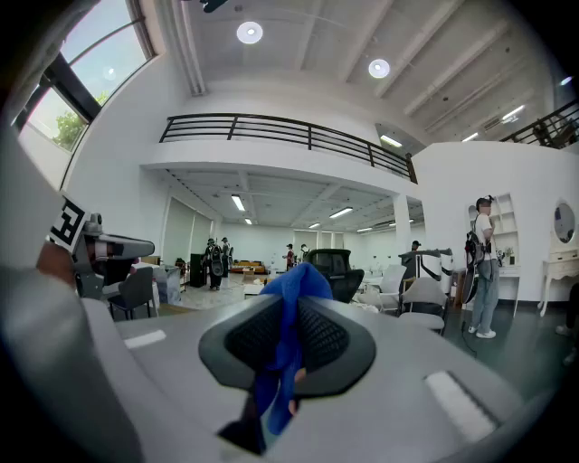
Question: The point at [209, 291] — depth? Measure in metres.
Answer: approximately 3.514 m

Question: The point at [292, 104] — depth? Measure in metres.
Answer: approximately 2.671 m

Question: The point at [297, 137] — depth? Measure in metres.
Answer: approximately 2.442 m

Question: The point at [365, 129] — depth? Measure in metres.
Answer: approximately 3.065 m

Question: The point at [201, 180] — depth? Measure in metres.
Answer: approximately 2.948 m

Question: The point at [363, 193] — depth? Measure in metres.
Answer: approximately 3.369 m

